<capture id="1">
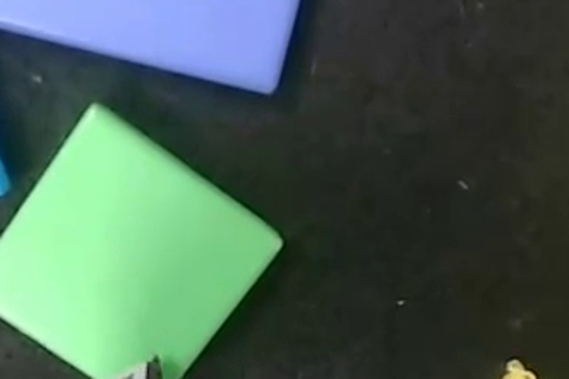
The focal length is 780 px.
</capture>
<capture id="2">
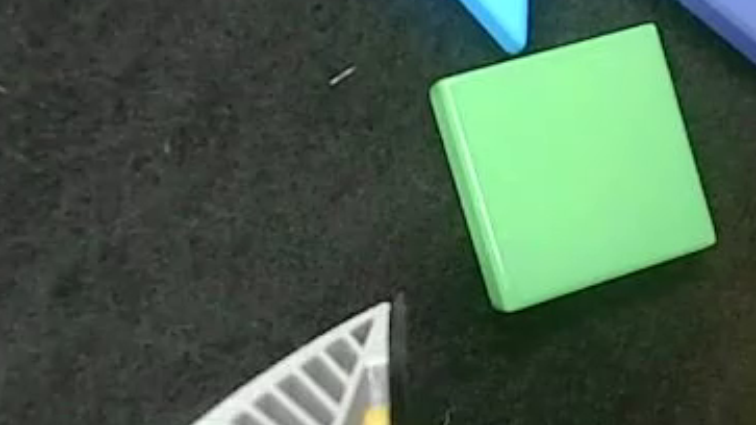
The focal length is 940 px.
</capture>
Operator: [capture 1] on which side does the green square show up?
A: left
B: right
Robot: A: left
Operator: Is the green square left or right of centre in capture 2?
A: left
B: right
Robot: B: right
